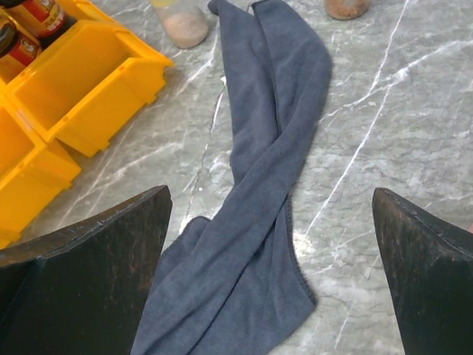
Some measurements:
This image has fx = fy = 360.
**What's the approach-axis offset to the grey-blue cloth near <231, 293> from the fingertips (metres)? Number only.**
0.039

**gripper to the grey-blue cloth: go left or go right?**
left

**Does the end effector have to travel left to line up with the yellow plastic bin near <28, 171>? Write 1 for yes and 0 for no.**
1

**Measured only along the gripper's pointing direction, how far away from the fingertips is the yellow plastic bin near <28, 171> (metres)? Number only.**
0.162

